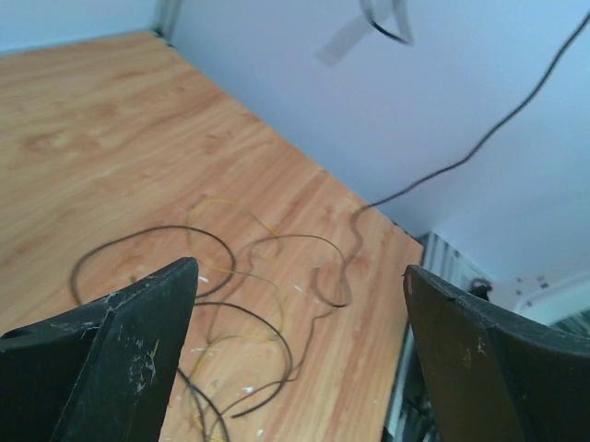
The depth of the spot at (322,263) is 56.2 cm.
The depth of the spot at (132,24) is 69.9 cm.
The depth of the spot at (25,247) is 36.2 cm.
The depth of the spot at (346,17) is 63.2 cm.
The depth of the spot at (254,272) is 48.9 cm.
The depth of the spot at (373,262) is 62.8 cm.
